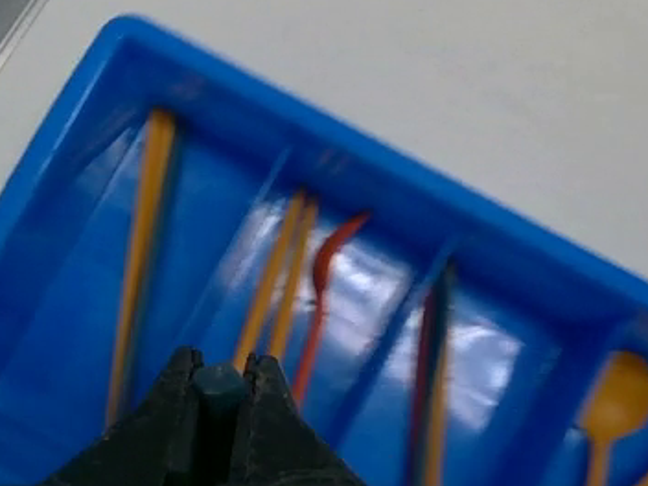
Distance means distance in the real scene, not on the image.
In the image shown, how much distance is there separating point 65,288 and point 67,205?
0.172 ft

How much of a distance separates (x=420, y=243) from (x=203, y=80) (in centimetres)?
13.3

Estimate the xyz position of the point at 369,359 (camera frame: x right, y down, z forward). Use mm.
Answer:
(22, 59, 366)

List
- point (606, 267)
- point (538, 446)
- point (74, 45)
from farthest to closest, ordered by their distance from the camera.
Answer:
point (74, 45)
point (538, 446)
point (606, 267)

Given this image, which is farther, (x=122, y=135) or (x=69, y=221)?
(x=122, y=135)

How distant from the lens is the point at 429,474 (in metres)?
0.35

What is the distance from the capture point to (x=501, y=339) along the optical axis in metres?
0.37

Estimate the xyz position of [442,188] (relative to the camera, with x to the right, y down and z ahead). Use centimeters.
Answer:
(4.7, -2.2, 30.0)

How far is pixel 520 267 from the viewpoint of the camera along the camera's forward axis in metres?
0.33

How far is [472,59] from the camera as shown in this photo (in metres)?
0.40

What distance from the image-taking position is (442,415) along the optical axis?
14.12 inches

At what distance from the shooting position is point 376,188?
0.33 meters

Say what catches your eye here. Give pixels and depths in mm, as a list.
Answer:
- curved red utensil (324, 299): 368 mm
- orange spoon (619, 400): 359 mm
- dark utensil (433, 345): 362 mm

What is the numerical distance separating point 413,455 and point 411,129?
16.9cm

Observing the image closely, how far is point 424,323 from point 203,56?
168 mm

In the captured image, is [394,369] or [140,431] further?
[394,369]

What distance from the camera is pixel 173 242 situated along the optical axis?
368 millimetres

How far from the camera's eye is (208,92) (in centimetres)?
31.9
